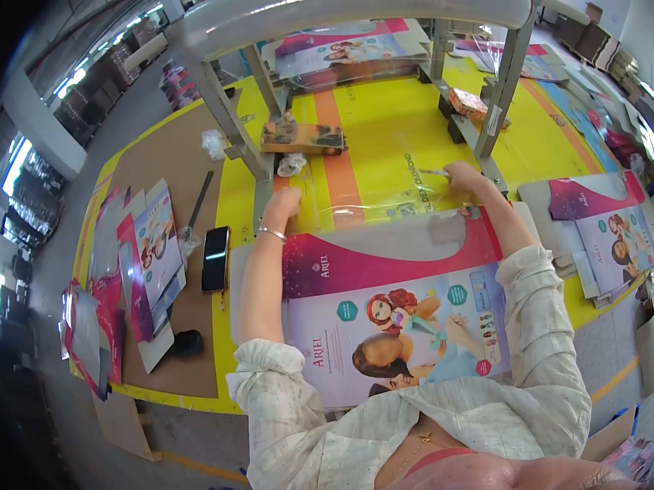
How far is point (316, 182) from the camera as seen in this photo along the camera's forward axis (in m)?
0.61

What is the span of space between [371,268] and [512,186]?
0.45 metres

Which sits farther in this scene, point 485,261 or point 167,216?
point 167,216

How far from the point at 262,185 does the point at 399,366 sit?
0.47 m

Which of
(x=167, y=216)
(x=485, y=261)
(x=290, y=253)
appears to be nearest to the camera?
(x=485, y=261)

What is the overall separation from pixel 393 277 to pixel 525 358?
0.836 ft

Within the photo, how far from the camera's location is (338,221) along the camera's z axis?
550 millimetres

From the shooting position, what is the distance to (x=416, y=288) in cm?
40.3

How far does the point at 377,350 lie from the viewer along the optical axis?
376 millimetres

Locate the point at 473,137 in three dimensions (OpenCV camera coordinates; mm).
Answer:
(347, -265, 496)

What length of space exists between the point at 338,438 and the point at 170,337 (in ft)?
1.55

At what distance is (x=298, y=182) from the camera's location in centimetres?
62.2

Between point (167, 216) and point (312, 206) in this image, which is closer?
point (312, 206)

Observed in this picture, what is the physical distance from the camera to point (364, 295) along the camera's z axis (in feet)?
1.38

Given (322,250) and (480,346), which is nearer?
(480,346)

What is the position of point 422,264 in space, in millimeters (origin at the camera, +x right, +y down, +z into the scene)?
(164, 35, 415)

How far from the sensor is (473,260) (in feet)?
1.28

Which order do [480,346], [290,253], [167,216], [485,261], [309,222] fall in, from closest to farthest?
[480,346] → [485,261] → [290,253] → [309,222] → [167,216]

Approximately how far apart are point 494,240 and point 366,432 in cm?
39.0

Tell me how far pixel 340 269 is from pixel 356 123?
1.497 feet

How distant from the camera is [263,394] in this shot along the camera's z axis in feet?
0.78

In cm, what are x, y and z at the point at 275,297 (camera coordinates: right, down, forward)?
(-7.5, 7.4, 35.6)

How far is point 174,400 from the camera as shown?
454mm
